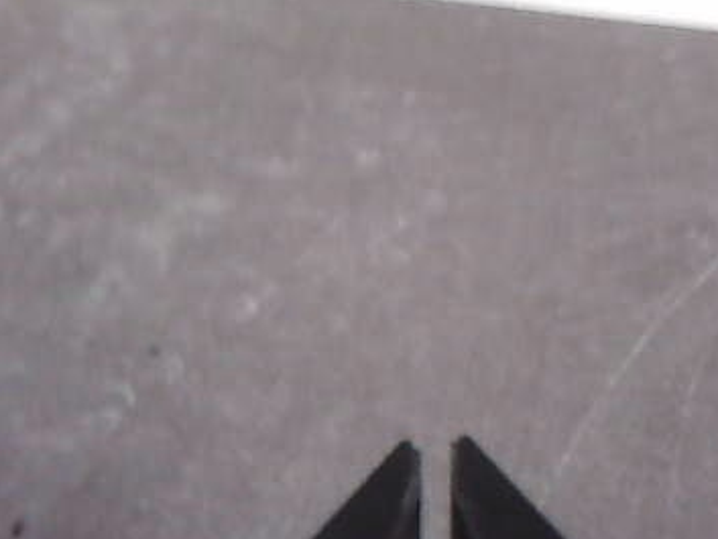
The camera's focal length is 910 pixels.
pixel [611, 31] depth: 650 millimeters
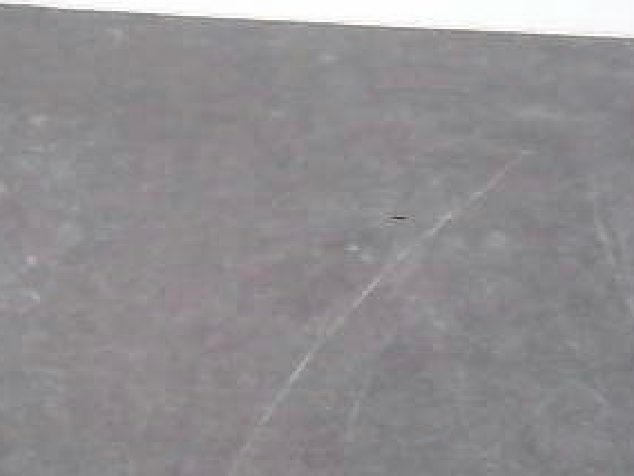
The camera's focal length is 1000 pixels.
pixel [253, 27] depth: 689 millimeters
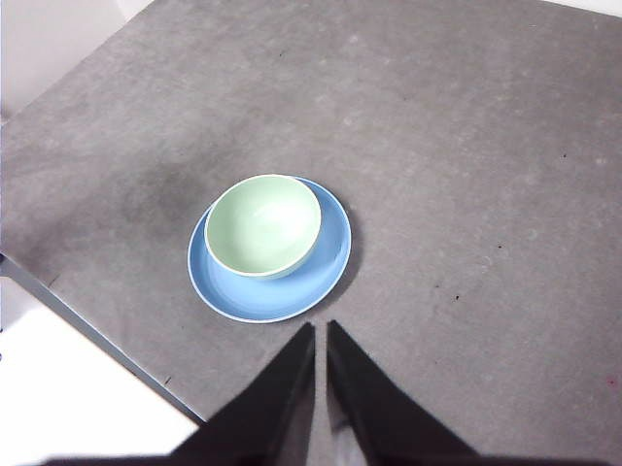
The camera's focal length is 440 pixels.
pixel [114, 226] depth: 594 millimeters
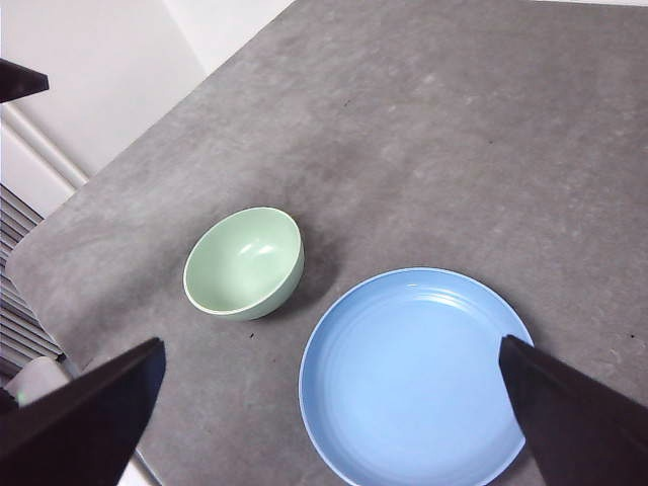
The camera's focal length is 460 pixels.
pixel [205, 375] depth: 471 millimeters
